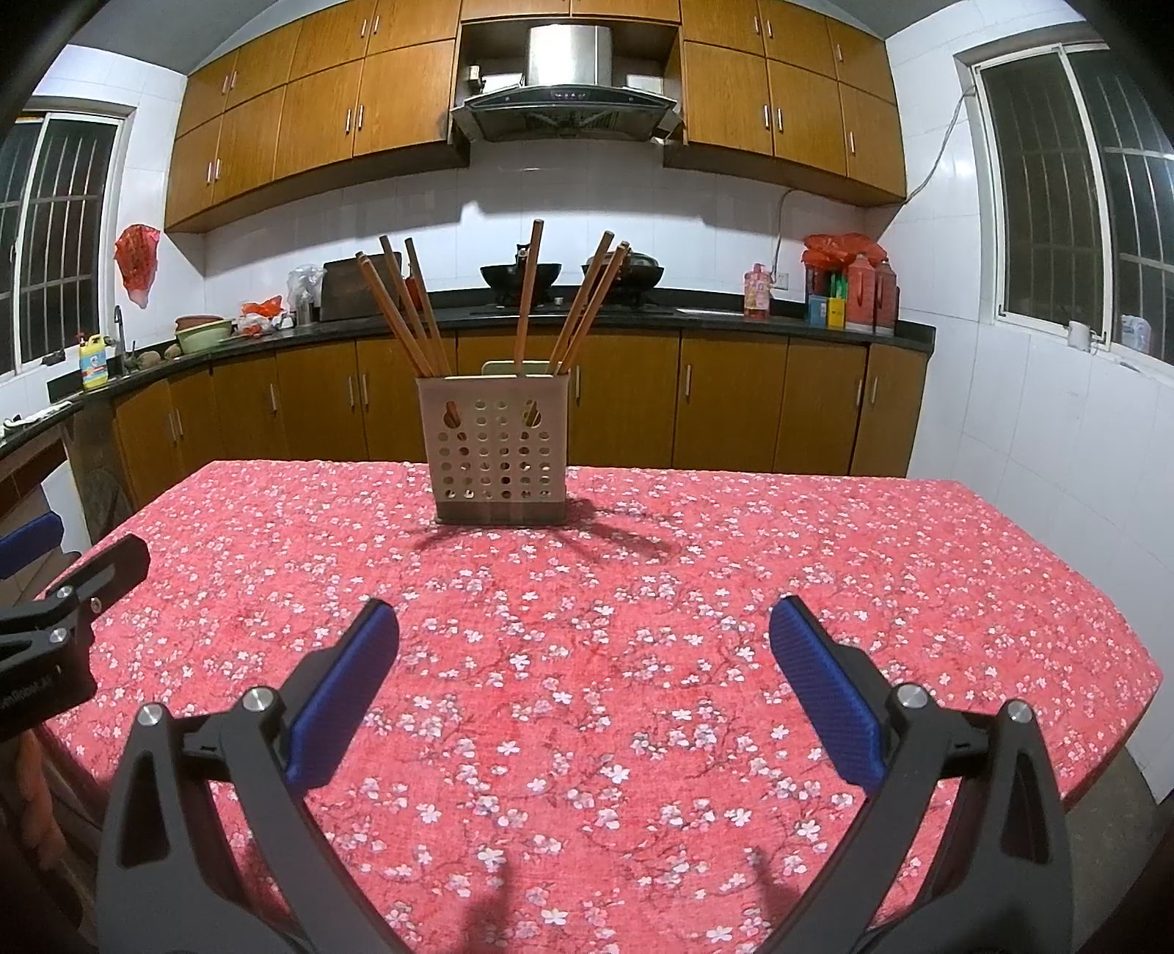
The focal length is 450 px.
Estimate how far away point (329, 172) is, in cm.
138.2
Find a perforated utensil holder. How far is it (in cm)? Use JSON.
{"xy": [495, 432], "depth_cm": 38.9}
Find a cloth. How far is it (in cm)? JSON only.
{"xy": [585, 756], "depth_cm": 20.2}
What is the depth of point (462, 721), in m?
0.219
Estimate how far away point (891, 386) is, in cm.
155.1
